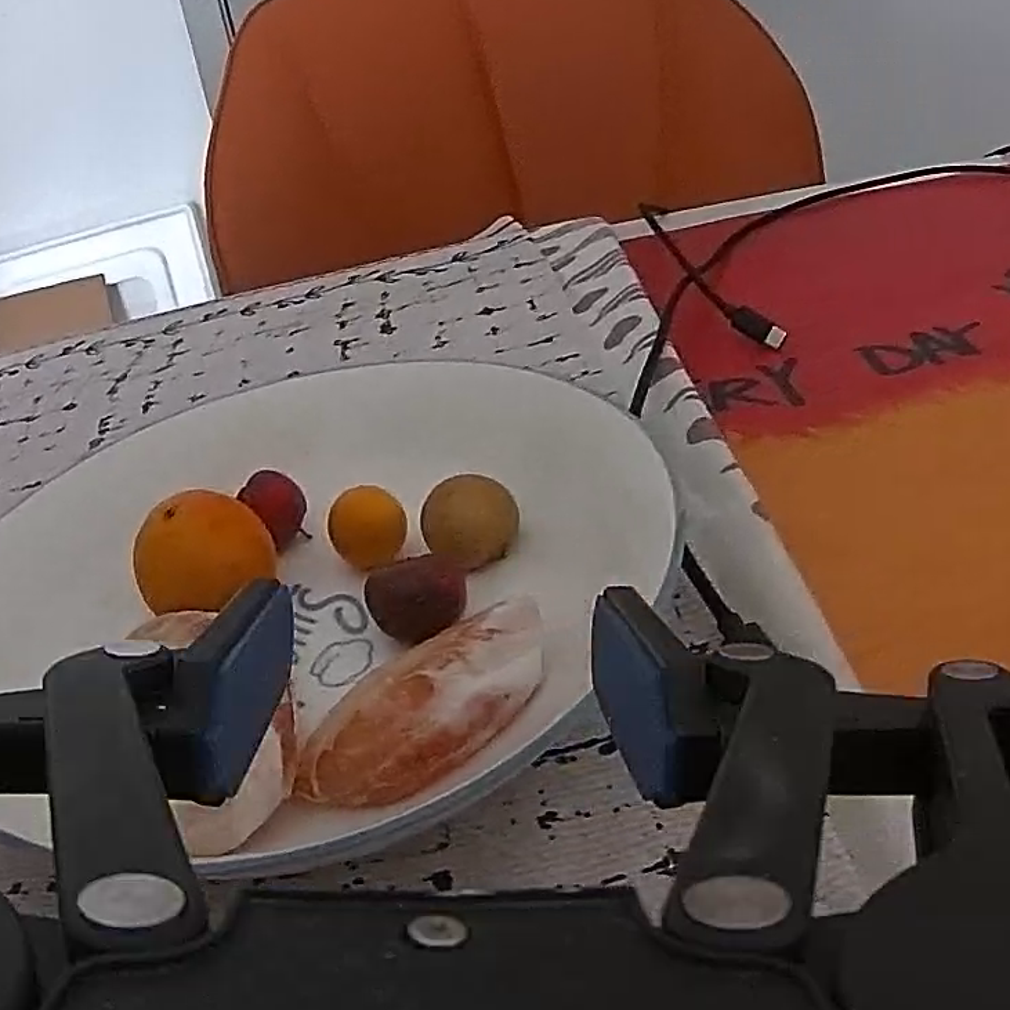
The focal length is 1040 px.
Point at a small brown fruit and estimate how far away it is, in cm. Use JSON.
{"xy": [419, 596], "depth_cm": 25.4}
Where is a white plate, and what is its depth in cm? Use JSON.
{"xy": [50, 590], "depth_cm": 28.8}
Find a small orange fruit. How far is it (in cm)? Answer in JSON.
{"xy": [196, 546], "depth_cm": 26.9}
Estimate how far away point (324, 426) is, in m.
0.336
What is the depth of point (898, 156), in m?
1.179
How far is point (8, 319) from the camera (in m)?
1.753
